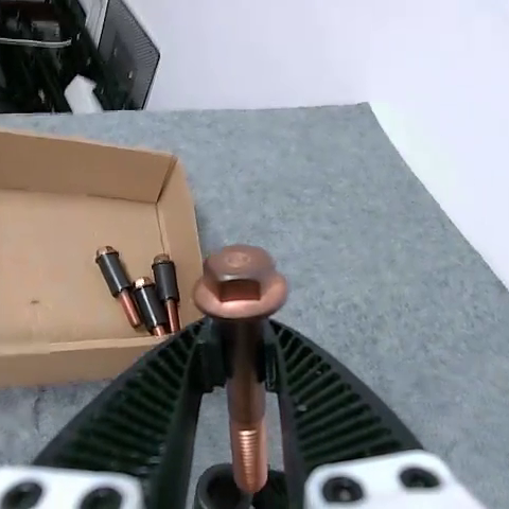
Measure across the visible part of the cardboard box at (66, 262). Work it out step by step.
True span ≈ 21.3 cm
Edge pixels: (66, 139), (66, 381)
Span in the image = 381 − 139 = 242 px
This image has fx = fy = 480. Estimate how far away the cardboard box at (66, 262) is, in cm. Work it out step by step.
Distance from the camera = focal length × true span ÷ span in the image = 480 × 21.3 ÷ 242 = 42.2 cm
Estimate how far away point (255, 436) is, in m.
0.142
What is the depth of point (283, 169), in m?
0.639
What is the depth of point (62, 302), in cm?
41.8
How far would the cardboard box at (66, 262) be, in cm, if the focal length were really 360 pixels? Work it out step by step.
Distance from the camera = focal length × true span ÷ span in the image = 360 × 21.3 ÷ 242 = 31.7 cm
